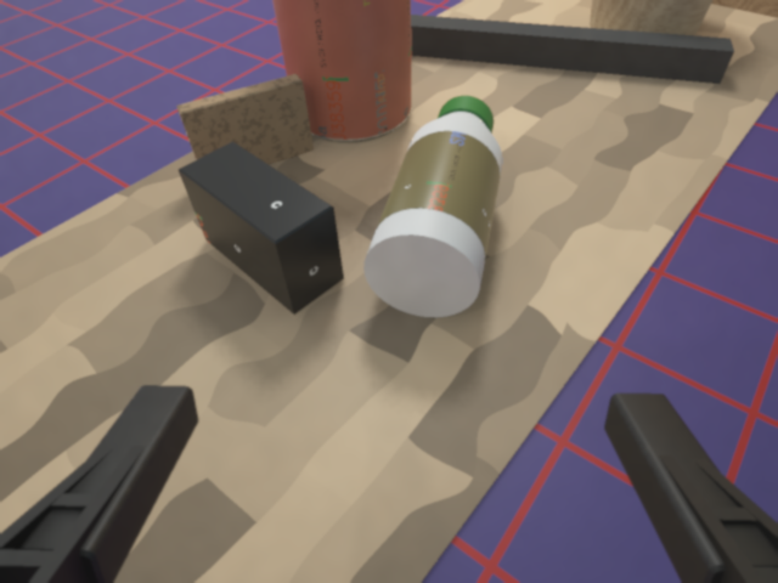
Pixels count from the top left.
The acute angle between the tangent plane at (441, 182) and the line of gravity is 86°.
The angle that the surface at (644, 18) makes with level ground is 84°.
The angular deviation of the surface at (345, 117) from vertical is 0°.
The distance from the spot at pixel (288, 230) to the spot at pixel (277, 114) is 11.3 centimetres.
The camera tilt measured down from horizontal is 48°.
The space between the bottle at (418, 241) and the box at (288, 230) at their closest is 1.5 centimetres.
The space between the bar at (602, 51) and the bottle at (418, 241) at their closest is 11.8 centimetres.
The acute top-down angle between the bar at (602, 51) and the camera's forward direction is 72°.
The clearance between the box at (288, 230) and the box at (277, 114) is 3.7 centimetres.
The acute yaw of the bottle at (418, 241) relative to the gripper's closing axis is 77°.
